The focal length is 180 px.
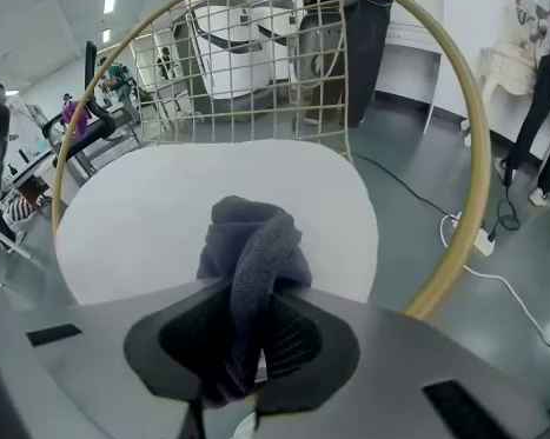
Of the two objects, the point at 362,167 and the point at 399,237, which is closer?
the point at 399,237

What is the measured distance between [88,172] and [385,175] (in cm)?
237.3

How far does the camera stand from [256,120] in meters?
1.390

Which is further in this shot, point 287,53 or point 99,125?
point 287,53

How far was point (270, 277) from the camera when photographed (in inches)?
3.47

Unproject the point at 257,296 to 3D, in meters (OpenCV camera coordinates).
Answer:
(-0.008, 0.037, 0.085)

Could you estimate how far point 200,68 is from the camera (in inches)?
41.59

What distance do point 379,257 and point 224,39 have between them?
1622mm

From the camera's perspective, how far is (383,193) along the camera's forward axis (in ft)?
2.582

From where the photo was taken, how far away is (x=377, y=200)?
767 mm

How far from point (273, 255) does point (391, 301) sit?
624mm

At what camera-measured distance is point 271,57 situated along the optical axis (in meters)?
1.294

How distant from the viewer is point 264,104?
1.392 m

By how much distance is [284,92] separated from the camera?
1550 mm

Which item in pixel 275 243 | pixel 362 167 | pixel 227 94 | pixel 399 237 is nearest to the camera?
pixel 275 243

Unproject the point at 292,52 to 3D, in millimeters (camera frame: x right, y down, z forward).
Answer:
(216, -1462, 1185)

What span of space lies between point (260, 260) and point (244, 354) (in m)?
0.060
